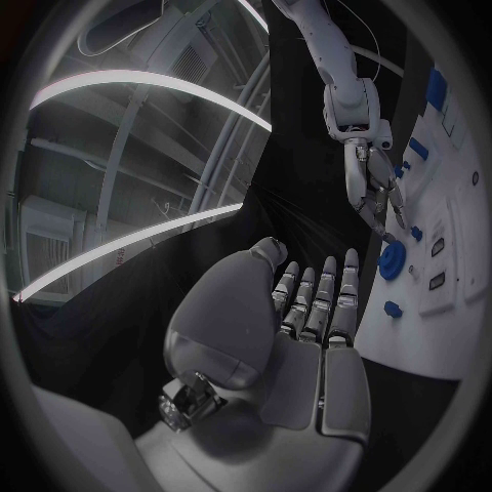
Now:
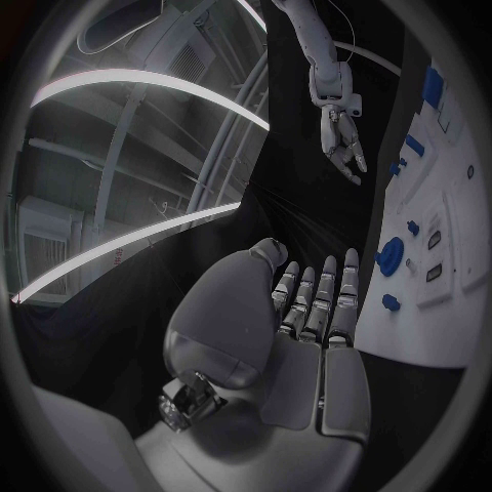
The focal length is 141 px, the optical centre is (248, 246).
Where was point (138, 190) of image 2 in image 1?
[141, 190]
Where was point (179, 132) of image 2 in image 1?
[182, 133]
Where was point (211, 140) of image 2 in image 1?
[213, 141]
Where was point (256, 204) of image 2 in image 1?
[258, 205]
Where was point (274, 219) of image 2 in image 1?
[276, 221]
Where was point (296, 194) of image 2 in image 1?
[298, 195]
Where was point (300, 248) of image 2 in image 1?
[302, 249]
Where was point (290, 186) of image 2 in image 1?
[292, 187]
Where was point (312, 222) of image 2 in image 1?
[314, 224]
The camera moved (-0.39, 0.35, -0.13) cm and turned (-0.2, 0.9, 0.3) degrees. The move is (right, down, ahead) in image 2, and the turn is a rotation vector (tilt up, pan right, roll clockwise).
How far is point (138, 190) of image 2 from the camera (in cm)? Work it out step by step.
Same point in image 1: (141, 190)
Lens distortion: too large to triangulate
Depth by eye ≈ 183.5 cm
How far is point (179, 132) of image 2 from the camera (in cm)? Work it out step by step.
Same point in image 1: (182, 133)
Lens distortion: too large to triangulate
Depth by eye ≈ 183.6 cm
